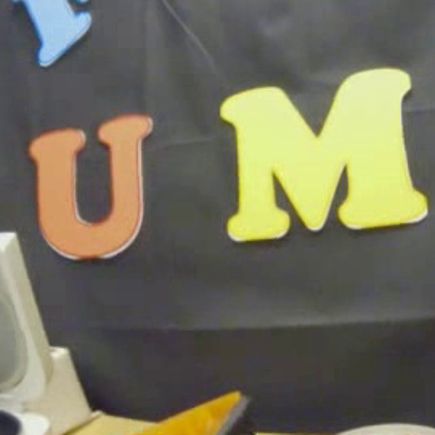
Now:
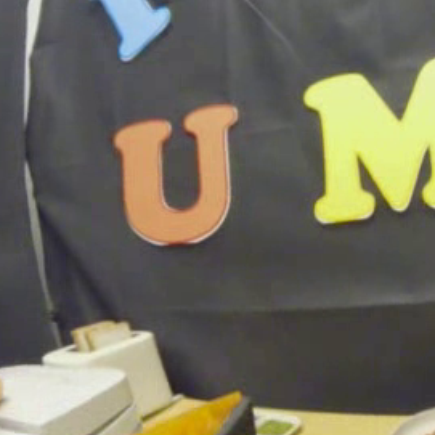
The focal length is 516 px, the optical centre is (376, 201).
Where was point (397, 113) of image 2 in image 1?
[314, 128]
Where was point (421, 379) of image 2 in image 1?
[334, 401]
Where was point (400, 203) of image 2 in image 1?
[316, 221]
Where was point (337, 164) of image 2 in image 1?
[252, 180]
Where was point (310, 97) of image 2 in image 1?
[227, 109]
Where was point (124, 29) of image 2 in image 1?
[45, 33]
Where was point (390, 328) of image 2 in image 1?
[304, 348]
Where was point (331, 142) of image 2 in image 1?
[246, 157]
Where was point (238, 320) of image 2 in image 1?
[151, 337]
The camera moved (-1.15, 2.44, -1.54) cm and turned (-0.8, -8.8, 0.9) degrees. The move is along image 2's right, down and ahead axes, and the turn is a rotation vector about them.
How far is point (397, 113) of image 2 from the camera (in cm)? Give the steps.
In image 1: (314, 128)
Lens distortion: too large to triangulate
Depth by eye ≈ 90.9 cm
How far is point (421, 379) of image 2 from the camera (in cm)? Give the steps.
In image 1: (334, 401)
Lens distortion: too large to triangulate
Depth by eye ≈ 86.2 cm
